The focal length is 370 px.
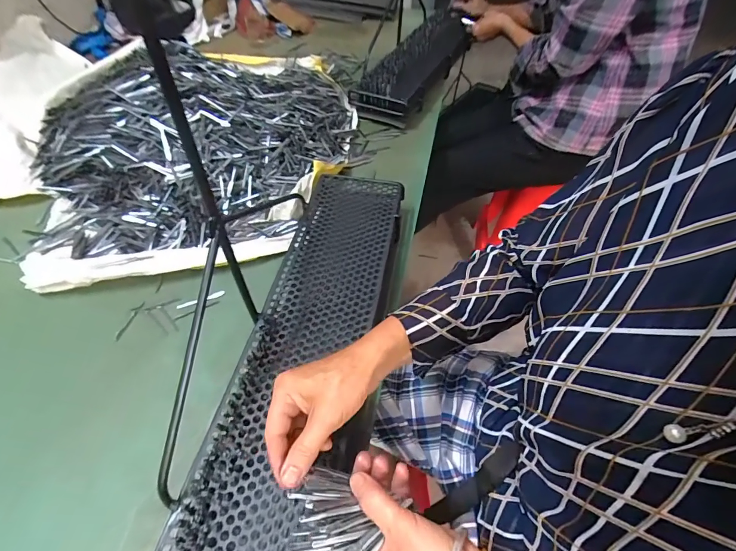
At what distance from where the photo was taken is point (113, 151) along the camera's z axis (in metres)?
0.699

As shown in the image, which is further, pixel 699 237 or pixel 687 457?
pixel 699 237

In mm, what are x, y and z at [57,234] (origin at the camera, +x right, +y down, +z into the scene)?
(-526, -70, 635)

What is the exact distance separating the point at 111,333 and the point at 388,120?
2.298ft

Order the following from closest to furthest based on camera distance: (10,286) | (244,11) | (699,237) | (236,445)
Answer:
(699,237) → (236,445) → (10,286) → (244,11)

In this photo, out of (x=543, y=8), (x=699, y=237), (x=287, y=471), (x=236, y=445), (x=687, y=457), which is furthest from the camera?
(x=543, y=8)

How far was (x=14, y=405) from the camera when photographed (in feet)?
1.547

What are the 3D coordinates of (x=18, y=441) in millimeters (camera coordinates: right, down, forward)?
(-419, 199, 449)

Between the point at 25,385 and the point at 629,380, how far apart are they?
2.184 ft

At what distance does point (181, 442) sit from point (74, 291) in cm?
31.4

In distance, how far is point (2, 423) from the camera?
1.509 ft

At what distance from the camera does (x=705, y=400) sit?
0.651 feet

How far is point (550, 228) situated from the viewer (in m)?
0.340

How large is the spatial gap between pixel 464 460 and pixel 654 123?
1.373 feet

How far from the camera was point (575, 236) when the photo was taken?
30.8 cm

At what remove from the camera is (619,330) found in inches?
9.83

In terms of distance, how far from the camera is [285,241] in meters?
0.620

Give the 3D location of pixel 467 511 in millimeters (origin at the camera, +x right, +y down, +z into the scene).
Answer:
(114, 271, 419)

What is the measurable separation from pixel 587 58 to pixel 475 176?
13.97 inches

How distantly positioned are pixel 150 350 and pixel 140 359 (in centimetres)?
1.6

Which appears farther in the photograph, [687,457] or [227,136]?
[227,136]

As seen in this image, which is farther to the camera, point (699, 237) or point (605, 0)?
point (605, 0)

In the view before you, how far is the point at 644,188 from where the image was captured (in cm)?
23.9
